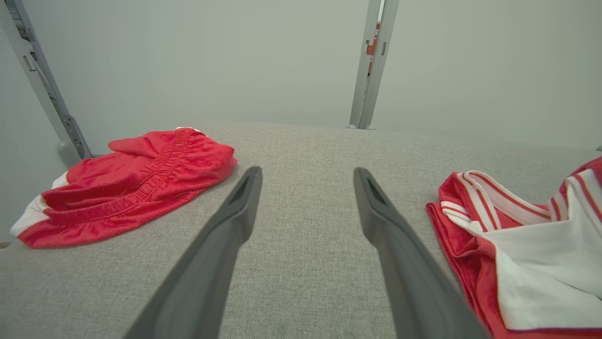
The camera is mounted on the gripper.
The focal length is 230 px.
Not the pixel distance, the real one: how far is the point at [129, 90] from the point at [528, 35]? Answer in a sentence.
The point at [129, 90] and the point at [528, 35] sit about 1.222 metres from each other.
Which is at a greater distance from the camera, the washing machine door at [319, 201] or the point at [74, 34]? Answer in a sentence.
I can't spot any washing machine door.
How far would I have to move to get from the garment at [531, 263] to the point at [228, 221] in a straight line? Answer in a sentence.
A straight line from the garment at [531, 263] to the point at [228, 221] would be 0.262 metres long.
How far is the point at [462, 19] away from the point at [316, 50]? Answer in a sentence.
The estimated distance from the point at [316, 50] to the point at [462, 19] is 0.408 metres.
